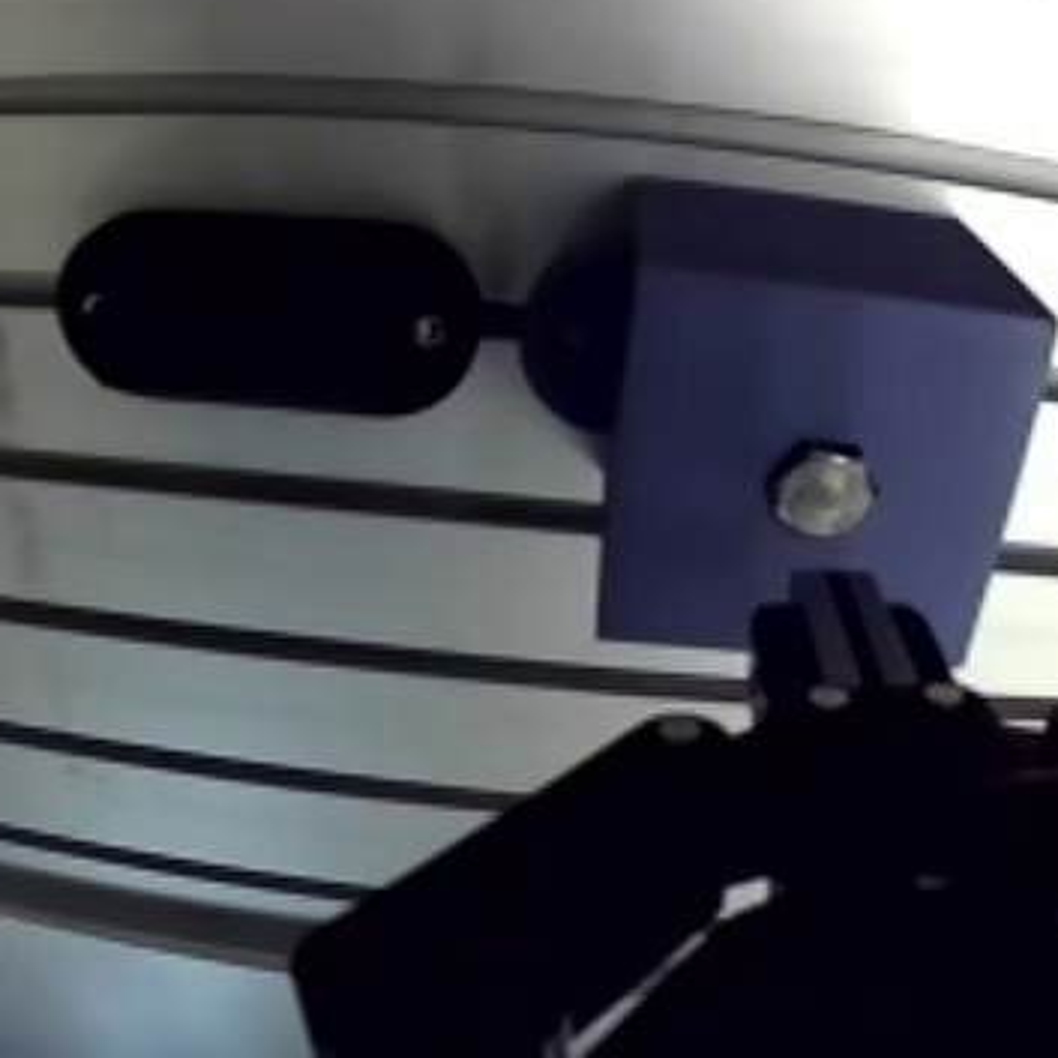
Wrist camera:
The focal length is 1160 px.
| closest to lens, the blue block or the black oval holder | the blue block |
